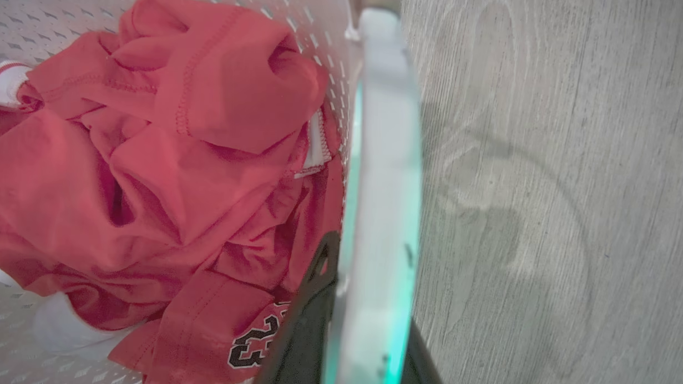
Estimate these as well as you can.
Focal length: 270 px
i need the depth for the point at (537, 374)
I'd say 21.5 centimetres.

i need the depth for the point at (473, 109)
I'd say 20.8 centimetres.

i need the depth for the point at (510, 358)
I'd say 21.7 centimetres.

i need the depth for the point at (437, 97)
I'd say 21.0 centimetres.

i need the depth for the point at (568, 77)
I'd say 19.9 centimetres.

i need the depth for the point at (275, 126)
I'd say 14.0 centimetres.

